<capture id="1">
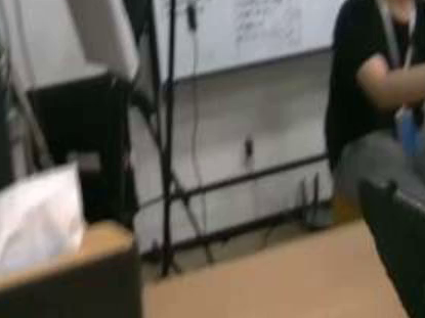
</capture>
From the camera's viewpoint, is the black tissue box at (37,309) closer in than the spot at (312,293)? Yes.
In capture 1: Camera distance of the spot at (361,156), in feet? Roughly 6.2 ft.
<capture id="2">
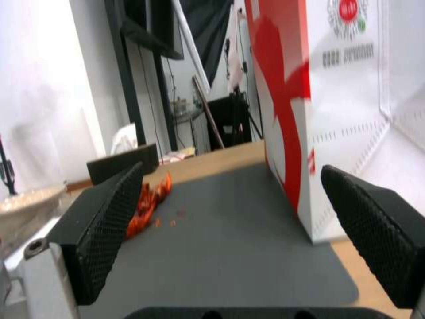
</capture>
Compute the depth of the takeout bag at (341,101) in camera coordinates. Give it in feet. Roughly 0.7 ft.
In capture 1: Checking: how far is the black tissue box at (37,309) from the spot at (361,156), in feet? Roughly 5.2 ft.
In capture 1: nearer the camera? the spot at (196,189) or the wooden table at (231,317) The wooden table at (231,317).
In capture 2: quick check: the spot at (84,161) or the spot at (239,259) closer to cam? The spot at (239,259).
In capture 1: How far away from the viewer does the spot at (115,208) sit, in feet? Roughly 7.4 ft.
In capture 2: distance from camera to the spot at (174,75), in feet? Roughly 9.0 ft.
